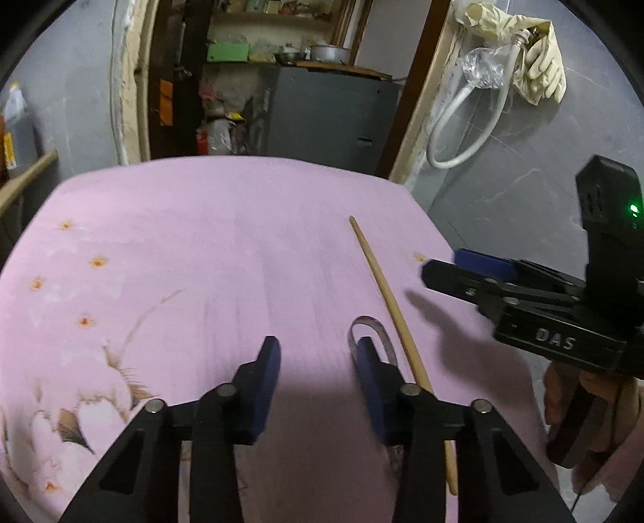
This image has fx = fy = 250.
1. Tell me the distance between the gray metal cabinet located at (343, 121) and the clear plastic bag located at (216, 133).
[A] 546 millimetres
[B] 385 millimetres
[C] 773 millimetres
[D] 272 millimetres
[C] 773 millimetres
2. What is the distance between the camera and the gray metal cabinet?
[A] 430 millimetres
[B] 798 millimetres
[B] 798 millimetres
